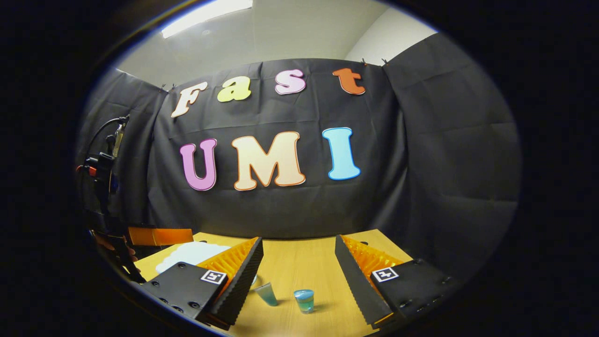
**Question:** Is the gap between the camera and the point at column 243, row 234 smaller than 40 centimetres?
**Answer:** no

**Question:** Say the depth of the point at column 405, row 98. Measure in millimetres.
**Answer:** about 644 millimetres

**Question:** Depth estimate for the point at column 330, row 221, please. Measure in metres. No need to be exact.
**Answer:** about 0.73 metres

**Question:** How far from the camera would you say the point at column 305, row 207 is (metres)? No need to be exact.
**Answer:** about 0.73 metres

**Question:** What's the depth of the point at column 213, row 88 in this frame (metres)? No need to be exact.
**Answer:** about 0.74 metres

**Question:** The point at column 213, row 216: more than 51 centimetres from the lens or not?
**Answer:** yes

